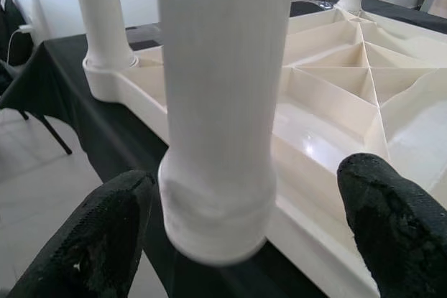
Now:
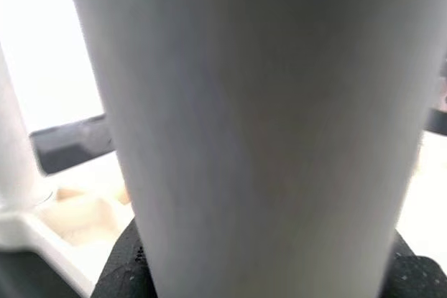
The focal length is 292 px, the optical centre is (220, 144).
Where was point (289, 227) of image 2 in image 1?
out of view
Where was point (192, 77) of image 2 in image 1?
out of view
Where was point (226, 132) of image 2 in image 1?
out of view
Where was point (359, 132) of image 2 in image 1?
out of view
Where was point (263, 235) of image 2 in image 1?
out of view
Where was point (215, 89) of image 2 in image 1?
out of view
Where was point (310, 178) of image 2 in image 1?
out of view
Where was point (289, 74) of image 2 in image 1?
out of view
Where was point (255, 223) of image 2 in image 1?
out of view
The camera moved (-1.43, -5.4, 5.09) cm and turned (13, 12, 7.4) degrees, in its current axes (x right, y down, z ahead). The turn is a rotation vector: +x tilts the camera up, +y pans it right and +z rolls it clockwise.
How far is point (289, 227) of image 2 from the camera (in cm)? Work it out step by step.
Same point in image 1: out of view, so can't triangulate
Depth ≈ 5.2 cm
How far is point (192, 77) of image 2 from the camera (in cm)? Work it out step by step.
Same point in image 1: out of view, so can't triangulate
Depth ≈ 4.7 cm
